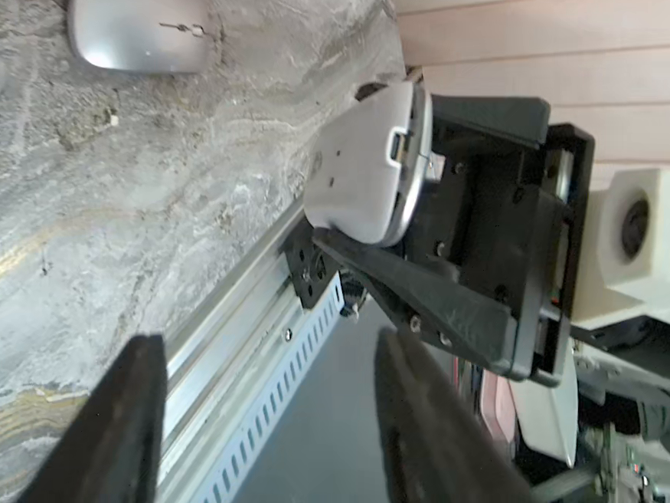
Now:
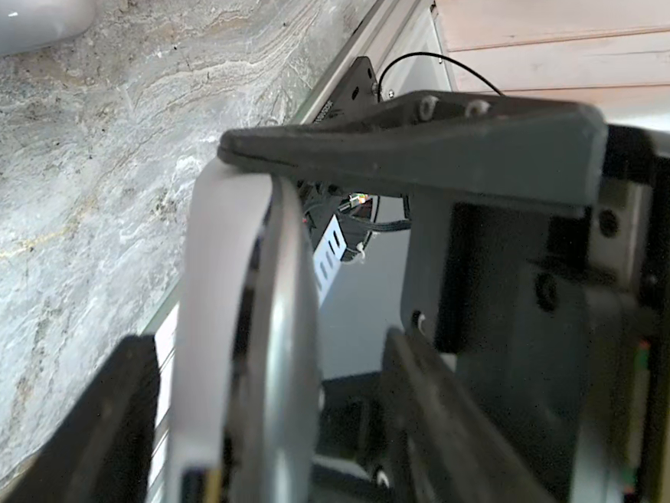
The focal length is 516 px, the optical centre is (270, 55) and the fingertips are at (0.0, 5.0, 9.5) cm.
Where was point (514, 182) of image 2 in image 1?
[506, 123]
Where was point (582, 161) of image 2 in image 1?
[540, 118]
